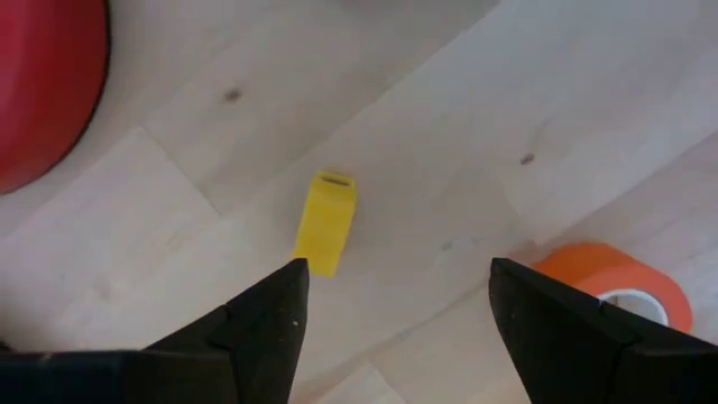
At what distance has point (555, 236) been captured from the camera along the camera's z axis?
15.3 cm

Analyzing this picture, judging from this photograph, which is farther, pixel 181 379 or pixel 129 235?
pixel 129 235

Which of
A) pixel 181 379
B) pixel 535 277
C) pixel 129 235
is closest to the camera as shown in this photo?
pixel 181 379

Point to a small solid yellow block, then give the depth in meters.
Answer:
(325, 220), 0.122 meters

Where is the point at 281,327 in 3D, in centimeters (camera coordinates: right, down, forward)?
(-1.8, 2.7, 8.0)

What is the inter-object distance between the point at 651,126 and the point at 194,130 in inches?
6.97

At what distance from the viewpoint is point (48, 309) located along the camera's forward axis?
5.91 inches

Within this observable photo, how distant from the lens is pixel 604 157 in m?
0.145

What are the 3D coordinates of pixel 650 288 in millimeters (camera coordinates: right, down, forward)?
(108, 31, 135)

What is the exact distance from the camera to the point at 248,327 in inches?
2.59

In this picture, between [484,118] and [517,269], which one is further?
[484,118]

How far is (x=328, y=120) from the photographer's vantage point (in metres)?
0.135

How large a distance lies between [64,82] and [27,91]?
0.034ft

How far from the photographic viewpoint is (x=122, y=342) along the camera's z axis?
0.512 ft

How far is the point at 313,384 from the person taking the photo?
0.547ft

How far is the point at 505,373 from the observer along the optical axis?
0.560 feet

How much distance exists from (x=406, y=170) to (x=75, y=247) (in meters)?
0.135

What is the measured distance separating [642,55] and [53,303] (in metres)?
0.254
